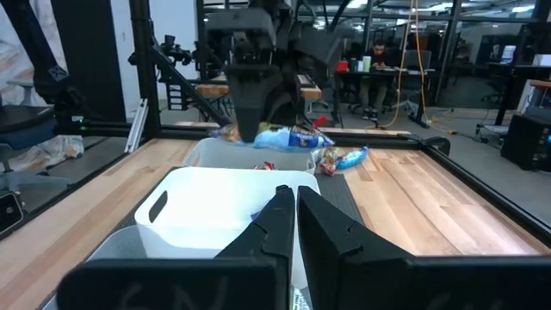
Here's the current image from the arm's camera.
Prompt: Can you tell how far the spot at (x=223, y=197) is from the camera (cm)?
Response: 40.2 centimetres.

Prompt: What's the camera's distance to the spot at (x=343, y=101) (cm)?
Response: 469.2 centimetres.

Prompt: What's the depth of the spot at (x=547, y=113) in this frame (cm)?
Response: 289.9 centimetres.

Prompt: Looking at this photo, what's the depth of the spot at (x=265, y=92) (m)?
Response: 0.287 metres.

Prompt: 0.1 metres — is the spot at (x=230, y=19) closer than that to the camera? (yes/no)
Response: No.

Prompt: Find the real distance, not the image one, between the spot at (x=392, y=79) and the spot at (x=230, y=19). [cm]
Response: 442.5 centimetres.

